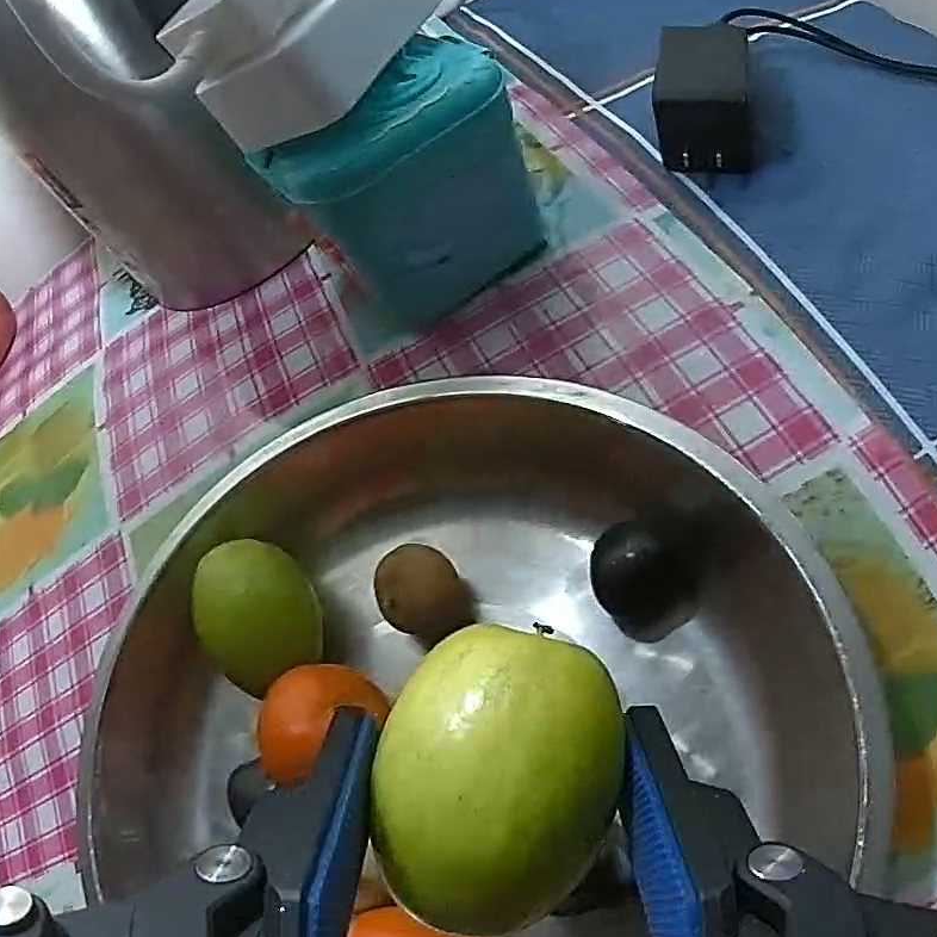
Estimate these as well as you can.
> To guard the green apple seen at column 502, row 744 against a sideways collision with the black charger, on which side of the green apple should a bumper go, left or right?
right
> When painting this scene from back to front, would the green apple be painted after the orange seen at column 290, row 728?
yes
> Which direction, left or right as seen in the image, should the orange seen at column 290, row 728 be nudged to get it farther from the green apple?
left
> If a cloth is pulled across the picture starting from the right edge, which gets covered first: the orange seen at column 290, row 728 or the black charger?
the black charger
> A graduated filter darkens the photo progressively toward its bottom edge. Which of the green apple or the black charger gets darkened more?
the green apple
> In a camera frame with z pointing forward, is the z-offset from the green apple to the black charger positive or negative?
positive
